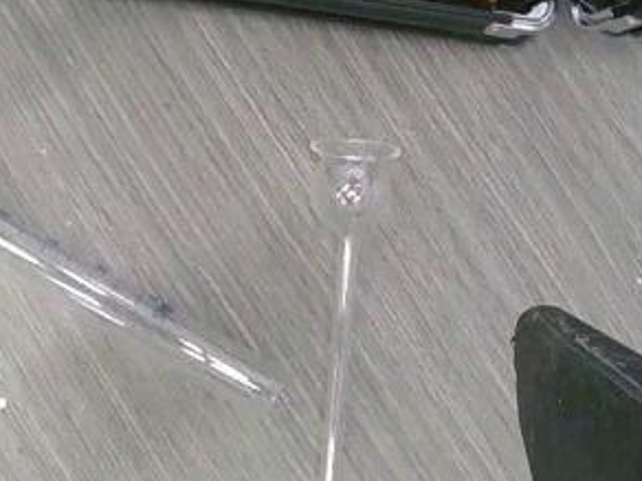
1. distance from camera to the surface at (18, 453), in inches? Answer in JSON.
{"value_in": 13.5}
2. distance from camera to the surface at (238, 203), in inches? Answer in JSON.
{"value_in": 14.7}
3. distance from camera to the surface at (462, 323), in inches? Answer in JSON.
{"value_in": 15.2}
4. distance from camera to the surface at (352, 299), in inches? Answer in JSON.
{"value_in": 14.8}
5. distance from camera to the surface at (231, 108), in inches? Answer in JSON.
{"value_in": 14.9}
